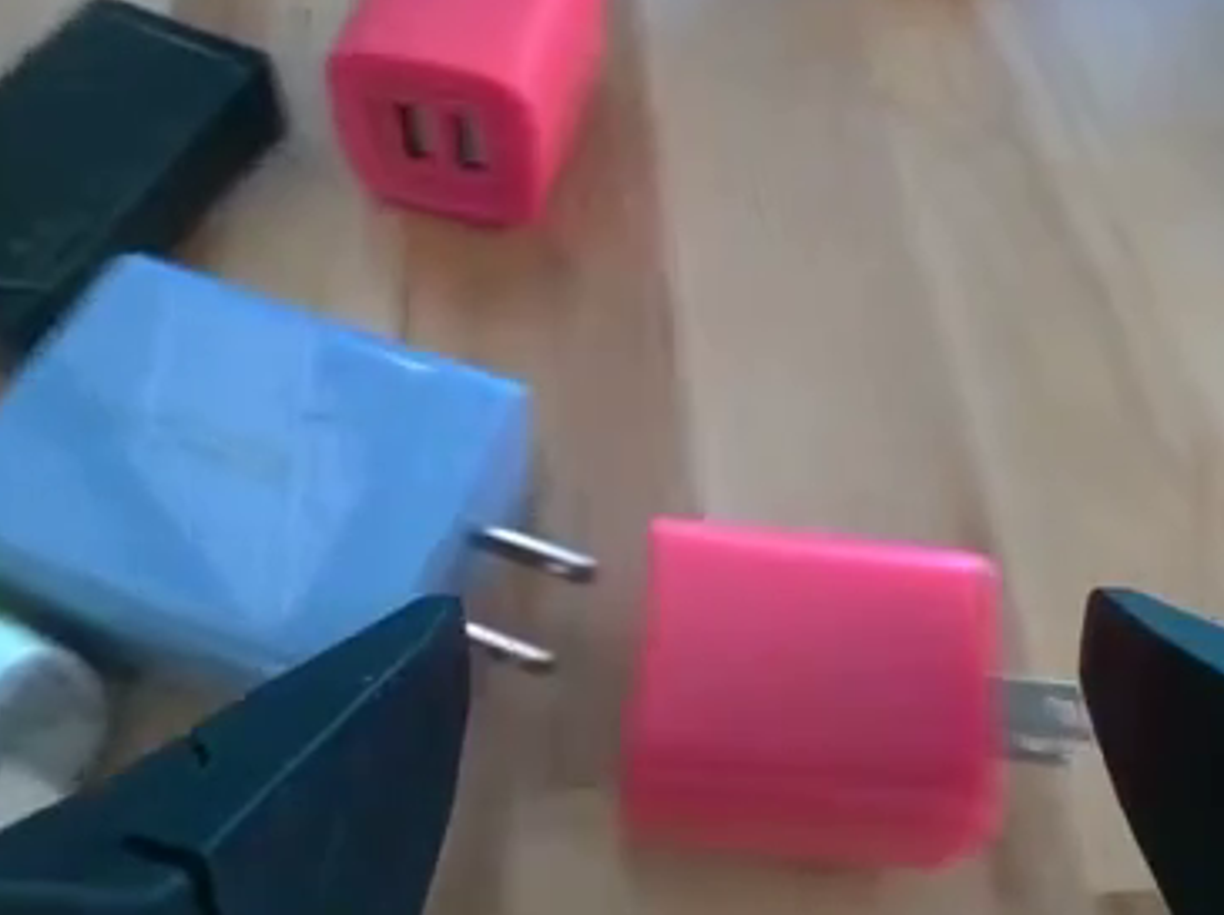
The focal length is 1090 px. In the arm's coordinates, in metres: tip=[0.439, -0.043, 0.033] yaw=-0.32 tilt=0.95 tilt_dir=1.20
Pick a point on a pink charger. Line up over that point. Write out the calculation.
Pink charger: at (813, 685)
Spot straight below the gripper: (783, 673)
Error right in the image ≈ 0.003 m
Error up in the image ≈ -0.001 m
Image right, in the arm's axes = (cos(yaw), sin(yaw)) = (cos(-0.32), sin(-0.32)) = (0.949, -0.315)
Image up, in the arm's axes = (-sin(yaw), cos(yaw)) = (0.315, 0.949)
Move = error right * image right + error up * image up = 0.003 * (0.949, -0.315) + (-0.001) * (0.315, 0.949) = (0.003, -0.002) m
New position = tip + move = (0.439, -0.043) + (0.003, -0.002) = (0.442, -0.045) m
Distance to move = sqrt(0.003^2 + (-0.002)^2) = 0.004 m
Lined up already (within 0.02 m)? 0.004 < 0.02, so yes
